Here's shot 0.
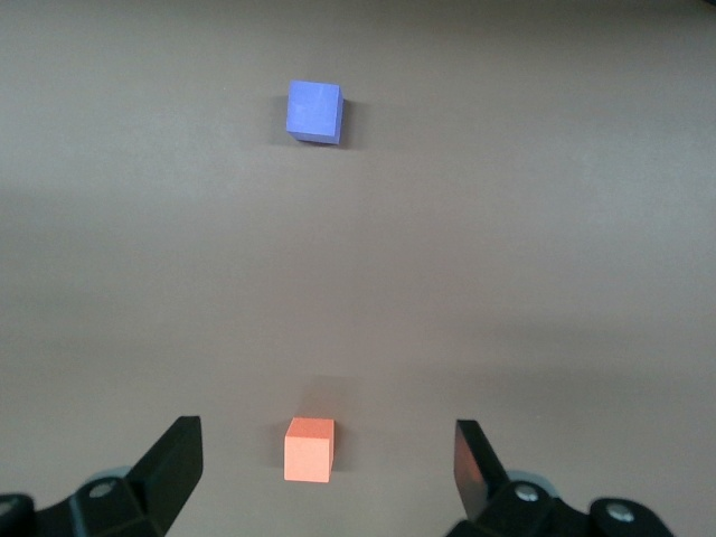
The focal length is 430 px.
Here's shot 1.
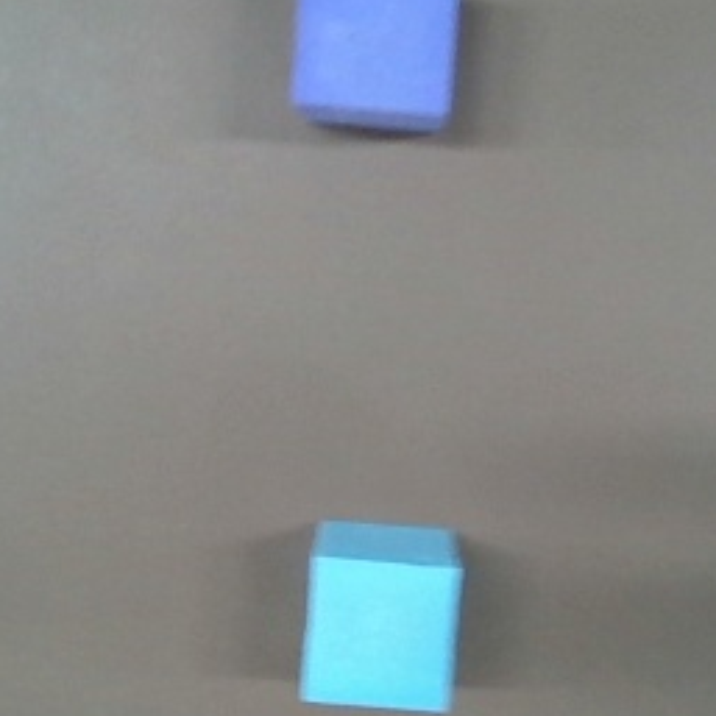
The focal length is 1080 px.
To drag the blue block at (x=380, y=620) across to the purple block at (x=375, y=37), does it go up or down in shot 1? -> up
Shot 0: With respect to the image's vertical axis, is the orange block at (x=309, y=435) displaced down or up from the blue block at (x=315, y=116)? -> down
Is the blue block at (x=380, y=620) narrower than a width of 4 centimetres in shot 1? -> no
